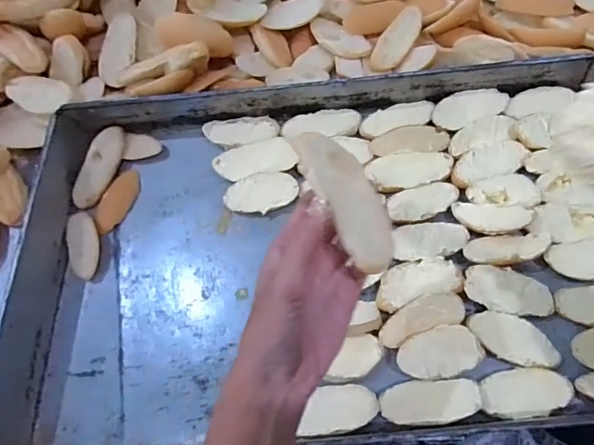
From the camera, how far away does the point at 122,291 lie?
0.55 metres

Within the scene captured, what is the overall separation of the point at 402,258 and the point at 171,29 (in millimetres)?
384

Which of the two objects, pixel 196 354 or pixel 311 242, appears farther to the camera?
pixel 196 354

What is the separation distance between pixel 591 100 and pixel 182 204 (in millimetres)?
450

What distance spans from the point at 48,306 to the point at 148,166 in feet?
0.58

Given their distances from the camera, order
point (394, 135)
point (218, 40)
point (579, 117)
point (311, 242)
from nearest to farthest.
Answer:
point (579, 117) < point (311, 242) < point (394, 135) < point (218, 40)

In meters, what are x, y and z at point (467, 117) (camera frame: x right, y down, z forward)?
(0.197, -0.121, 0.508)

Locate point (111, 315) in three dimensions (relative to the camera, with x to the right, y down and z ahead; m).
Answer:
(-0.186, 0.095, 0.544)

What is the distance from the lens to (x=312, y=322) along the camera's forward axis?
1.060ft

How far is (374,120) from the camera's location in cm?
53.8

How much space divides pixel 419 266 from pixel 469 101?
209 millimetres

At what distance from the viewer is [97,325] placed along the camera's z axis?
54.4 cm

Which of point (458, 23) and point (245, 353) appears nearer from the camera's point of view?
point (245, 353)

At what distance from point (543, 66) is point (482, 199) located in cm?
16.7

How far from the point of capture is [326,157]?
1.017 ft

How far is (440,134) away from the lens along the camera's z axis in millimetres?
508

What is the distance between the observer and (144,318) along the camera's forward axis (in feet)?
1.76

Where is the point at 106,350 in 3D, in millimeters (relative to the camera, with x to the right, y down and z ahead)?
(-187, 129, 535)

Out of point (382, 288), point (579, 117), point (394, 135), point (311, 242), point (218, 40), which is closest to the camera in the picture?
point (579, 117)

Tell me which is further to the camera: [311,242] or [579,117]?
[311,242]

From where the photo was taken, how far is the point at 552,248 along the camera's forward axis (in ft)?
1.45

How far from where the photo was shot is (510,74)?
495 millimetres

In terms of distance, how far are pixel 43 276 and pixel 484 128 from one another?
1.624 feet
